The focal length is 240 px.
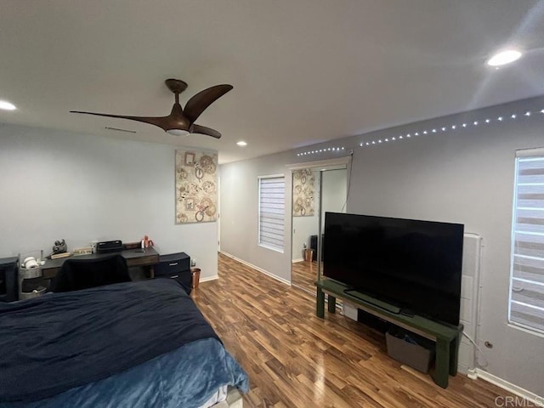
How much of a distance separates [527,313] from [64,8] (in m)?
3.80

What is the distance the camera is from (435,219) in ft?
8.58

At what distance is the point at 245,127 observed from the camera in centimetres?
302

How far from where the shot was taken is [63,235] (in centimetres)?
351

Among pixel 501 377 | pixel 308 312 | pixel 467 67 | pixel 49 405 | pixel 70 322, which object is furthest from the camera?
pixel 308 312

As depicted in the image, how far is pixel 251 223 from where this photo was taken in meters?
5.60

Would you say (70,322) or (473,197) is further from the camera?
(473,197)

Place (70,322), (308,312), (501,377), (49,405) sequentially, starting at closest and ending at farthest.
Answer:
(49,405)
(70,322)
(501,377)
(308,312)

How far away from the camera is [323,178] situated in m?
4.06

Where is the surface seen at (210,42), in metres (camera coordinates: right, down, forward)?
(-0.35, -0.92, 1.38)

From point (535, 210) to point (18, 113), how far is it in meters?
5.22

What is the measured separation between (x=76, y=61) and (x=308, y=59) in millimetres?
1517

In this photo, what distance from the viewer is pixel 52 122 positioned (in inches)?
121

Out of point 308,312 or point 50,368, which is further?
point 308,312

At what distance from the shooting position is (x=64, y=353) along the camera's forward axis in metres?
1.51

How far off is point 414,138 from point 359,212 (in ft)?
3.72

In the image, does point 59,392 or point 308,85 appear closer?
point 59,392

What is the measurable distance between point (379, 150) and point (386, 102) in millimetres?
1013

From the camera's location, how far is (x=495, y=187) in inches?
87.2

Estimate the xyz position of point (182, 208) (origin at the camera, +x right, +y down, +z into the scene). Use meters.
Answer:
(-1.66, 0.09, 4.45)

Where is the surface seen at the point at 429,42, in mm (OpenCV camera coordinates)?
(875, -894, 1330)

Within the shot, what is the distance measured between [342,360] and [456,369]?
1.08m

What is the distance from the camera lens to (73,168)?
11.7 ft
